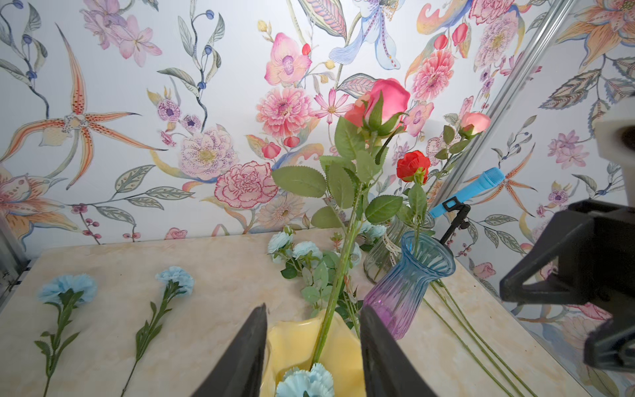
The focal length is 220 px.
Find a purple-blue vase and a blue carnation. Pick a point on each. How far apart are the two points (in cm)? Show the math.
Purple-blue vase: at (395, 296), depth ≈ 44.3 cm
Blue carnation: at (175, 273), depth ≈ 43.0 cm
Gap across the image ≈ 43.3 cm
Depth gap = 44.3 - 43.0 = 1.3 cm
Distance = √(gap across the image² + depth gap²) = √(43.3² + 1.3²) = 43.3 cm
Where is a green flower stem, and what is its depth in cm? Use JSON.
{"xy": [517, 378], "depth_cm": 49.6}
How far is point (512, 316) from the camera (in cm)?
63.6
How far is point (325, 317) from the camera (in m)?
0.253
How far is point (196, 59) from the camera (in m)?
0.385
